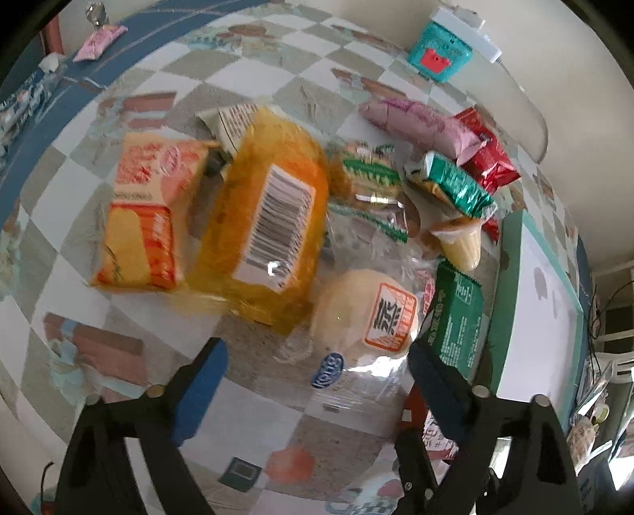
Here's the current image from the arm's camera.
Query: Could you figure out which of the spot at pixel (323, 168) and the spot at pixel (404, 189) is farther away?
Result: spot at pixel (404, 189)
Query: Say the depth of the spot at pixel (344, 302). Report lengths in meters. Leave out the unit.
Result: 0.104
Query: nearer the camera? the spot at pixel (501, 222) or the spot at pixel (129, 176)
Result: spot at pixel (129, 176)
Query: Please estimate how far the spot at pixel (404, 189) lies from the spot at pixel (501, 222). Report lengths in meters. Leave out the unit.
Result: 0.133
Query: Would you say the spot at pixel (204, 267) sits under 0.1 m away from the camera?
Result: Yes.
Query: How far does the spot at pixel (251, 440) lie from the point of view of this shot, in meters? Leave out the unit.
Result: 0.102
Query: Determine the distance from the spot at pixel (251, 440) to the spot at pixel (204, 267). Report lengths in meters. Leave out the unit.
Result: 0.096
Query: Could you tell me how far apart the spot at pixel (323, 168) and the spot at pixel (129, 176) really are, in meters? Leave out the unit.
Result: 0.093
